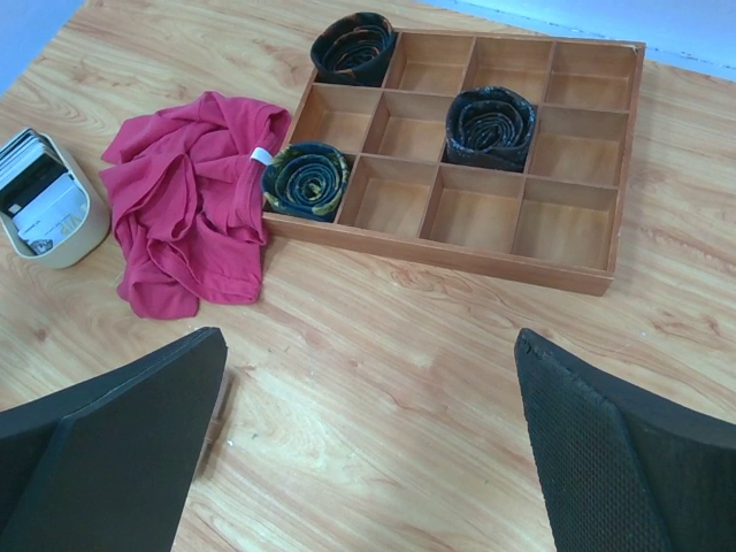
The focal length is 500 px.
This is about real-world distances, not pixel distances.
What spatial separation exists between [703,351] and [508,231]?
199 mm

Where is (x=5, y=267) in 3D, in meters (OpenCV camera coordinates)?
(-0.450, -0.011, 0.625)

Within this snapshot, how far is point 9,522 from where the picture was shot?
68 mm

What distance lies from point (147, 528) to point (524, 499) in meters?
0.37

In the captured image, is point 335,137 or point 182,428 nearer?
point 182,428

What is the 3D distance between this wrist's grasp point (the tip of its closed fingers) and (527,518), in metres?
0.34

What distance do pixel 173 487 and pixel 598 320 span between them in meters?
0.41

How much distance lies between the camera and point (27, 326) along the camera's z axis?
0.58 meters

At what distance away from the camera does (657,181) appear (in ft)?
1.57

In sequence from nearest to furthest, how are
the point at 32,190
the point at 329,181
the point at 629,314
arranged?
the point at 629,314
the point at 329,181
the point at 32,190

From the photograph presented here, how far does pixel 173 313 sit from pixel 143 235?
8.9cm

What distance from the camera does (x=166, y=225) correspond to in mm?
532

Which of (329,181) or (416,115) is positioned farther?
(416,115)

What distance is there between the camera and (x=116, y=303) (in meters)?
0.57

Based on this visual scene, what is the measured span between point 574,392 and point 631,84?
1.620ft

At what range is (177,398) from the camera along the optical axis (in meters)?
0.12

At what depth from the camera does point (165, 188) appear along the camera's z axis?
1.776 feet

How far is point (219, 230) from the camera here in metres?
0.53

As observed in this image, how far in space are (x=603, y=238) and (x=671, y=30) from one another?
25.2 cm

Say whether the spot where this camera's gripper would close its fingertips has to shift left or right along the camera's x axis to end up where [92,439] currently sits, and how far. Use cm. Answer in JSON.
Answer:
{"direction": "left", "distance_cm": 4.6}

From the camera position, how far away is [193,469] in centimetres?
13.0

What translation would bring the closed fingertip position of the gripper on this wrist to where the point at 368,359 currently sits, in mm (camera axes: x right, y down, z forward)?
(2, 62, 330)

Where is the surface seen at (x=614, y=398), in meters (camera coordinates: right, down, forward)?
(0.045, 0.022, 0.089)

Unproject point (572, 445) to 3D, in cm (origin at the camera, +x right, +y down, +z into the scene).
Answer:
(4.2, 3.5, 10.1)

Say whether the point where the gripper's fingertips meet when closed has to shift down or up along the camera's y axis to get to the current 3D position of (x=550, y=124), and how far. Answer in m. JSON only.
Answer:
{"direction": "up", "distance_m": 0.176}

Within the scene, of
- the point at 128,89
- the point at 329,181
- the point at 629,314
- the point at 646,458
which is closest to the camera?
the point at 646,458
